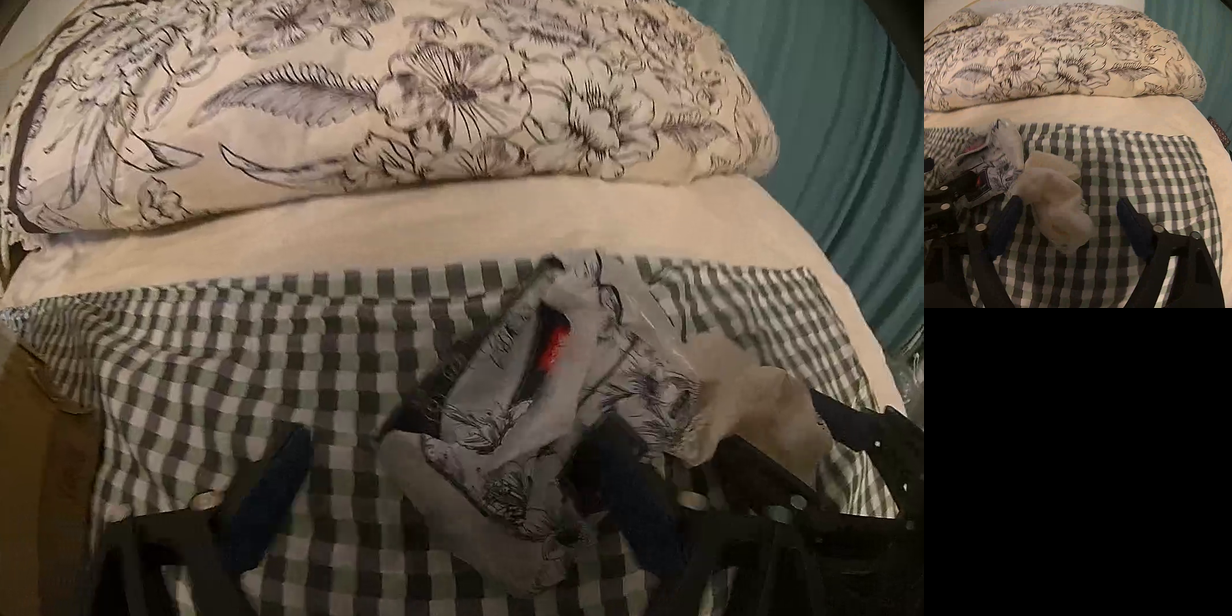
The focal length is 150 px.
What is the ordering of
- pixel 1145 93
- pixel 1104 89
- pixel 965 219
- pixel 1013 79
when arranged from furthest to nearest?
pixel 1145 93, pixel 1104 89, pixel 1013 79, pixel 965 219

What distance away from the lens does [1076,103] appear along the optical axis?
26.8cm

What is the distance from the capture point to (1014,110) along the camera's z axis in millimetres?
261

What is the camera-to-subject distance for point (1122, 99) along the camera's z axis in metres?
0.281

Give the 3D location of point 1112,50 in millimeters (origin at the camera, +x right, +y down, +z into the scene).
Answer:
(72, -208, 236)

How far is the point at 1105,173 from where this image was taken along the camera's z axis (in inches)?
6.07

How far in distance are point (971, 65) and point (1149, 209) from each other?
40.9cm

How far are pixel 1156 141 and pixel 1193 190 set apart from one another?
86mm

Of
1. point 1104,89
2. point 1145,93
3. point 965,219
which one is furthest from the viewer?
point 1145,93

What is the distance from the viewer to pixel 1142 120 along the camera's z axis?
9.11 inches

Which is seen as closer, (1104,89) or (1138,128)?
(1138,128)

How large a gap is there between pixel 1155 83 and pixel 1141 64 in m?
0.053

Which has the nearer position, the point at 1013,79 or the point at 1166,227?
the point at 1166,227

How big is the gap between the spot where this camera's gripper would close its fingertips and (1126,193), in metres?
0.057

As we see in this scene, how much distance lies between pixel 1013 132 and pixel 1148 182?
152 millimetres

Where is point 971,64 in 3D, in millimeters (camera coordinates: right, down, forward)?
(-235, -207, 215)

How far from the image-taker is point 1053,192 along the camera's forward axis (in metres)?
0.101

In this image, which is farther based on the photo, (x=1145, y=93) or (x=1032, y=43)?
(x=1145, y=93)

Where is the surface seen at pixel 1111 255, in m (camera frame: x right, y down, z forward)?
(0.030, 0.087, 0.102)

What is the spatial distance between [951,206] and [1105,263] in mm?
126

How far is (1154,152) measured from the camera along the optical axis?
0.570ft

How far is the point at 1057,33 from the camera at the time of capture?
0.242 m

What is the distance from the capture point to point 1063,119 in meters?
0.232

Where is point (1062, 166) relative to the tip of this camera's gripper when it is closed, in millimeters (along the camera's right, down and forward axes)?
(-8, -30, 2)

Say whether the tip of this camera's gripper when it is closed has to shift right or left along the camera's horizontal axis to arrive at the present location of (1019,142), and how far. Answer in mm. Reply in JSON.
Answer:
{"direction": "left", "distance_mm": 48}

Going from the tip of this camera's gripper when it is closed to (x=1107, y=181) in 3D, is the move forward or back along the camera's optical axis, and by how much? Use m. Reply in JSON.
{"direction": "forward", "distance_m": 0.021}

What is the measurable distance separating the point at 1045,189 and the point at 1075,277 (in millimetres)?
84
